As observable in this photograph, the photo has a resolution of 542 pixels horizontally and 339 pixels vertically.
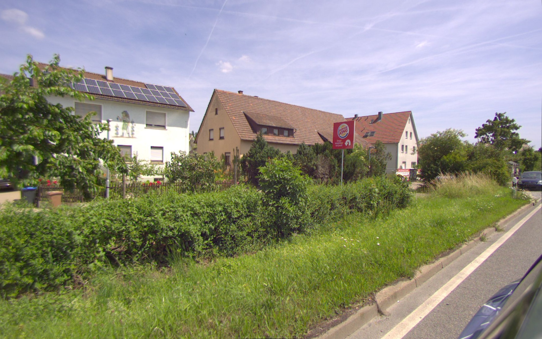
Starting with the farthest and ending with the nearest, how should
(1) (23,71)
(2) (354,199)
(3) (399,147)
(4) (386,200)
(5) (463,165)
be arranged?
(3) (399,147)
(5) (463,165)
(4) (386,200)
(2) (354,199)
(1) (23,71)

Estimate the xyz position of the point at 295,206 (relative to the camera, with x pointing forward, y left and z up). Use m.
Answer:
(6.40, -0.63, -0.87)

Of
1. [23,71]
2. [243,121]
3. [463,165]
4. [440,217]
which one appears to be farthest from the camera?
[243,121]

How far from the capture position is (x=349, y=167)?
26.2 meters

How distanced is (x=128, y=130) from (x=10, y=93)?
18.3m

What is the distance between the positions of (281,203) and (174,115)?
2046cm

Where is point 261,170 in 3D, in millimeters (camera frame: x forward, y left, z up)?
(6774, 140, -91)

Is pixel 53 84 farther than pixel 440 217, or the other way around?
pixel 440 217

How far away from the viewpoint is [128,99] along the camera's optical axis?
21921mm

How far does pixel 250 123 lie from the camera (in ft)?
102

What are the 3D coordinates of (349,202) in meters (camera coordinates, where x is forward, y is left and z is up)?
(9.34, -2.75, -1.18)

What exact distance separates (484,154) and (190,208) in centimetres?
2596

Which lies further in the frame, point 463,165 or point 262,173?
point 463,165

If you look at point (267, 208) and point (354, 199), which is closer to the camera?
point (267, 208)

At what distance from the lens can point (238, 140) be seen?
2926cm

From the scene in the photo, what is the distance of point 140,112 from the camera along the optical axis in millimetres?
22672

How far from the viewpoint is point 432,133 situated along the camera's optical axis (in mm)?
25847

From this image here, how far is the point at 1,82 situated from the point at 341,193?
8.76 m

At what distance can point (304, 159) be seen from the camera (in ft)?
75.8

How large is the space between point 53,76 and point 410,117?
5694 centimetres

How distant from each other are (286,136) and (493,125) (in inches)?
974

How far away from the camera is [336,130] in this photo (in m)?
11.0

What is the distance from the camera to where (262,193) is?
630cm
